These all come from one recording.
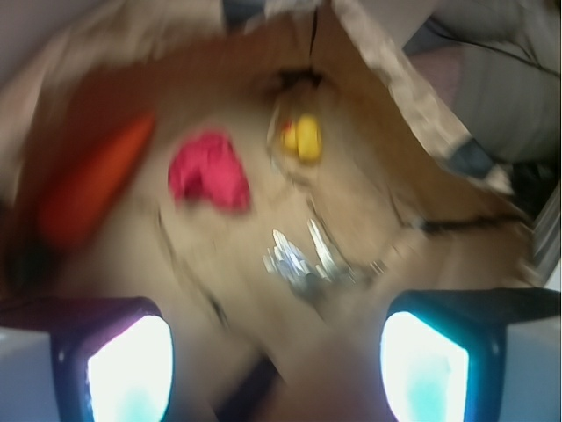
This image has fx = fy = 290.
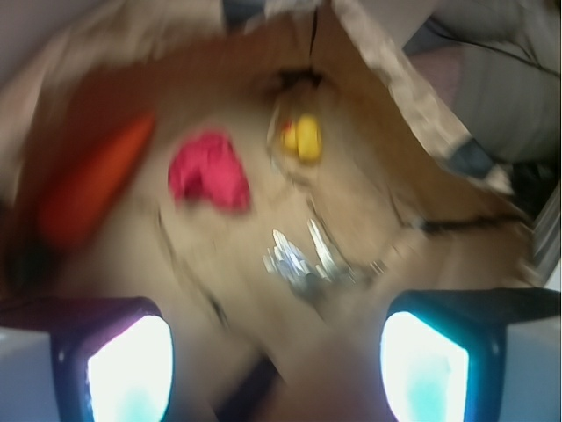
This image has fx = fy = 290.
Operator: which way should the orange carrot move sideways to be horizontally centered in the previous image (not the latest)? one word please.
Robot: Right.
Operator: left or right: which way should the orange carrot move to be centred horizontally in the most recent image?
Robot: Right.
